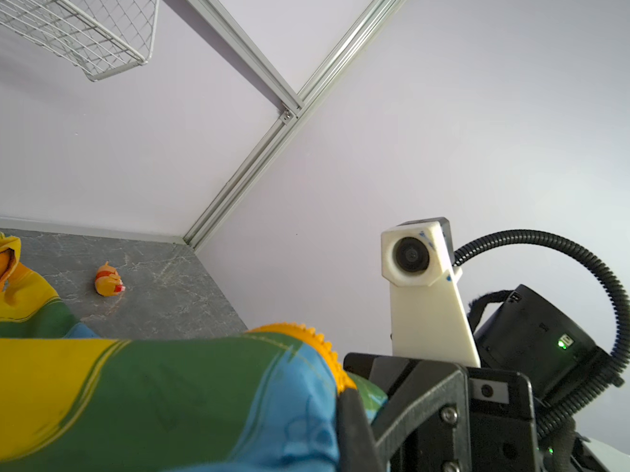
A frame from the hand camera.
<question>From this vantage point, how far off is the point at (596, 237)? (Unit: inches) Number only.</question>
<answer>21.4</answer>
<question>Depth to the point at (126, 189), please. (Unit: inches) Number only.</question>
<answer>22.7</answer>
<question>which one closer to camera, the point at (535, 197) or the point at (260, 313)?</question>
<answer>point at (535, 197)</answer>
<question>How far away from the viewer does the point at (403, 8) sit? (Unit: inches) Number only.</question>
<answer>26.9</answer>
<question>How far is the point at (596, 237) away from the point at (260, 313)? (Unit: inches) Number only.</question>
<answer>25.7</answer>
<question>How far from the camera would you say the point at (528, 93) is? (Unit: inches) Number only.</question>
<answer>23.3</answer>
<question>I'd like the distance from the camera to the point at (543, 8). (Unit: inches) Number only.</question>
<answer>23.3</answer>
